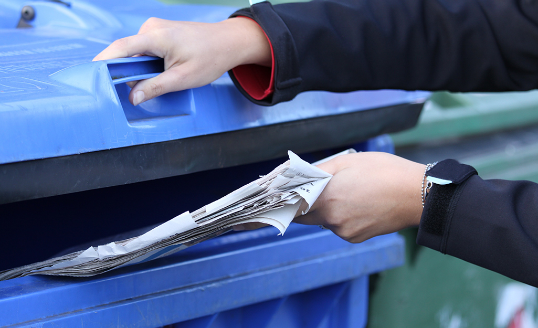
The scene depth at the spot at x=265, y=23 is 861 mm.
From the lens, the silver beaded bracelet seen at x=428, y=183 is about 808 mm away.
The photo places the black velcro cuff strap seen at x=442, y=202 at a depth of 791 mm.
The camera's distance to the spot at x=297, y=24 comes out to 886 mm.
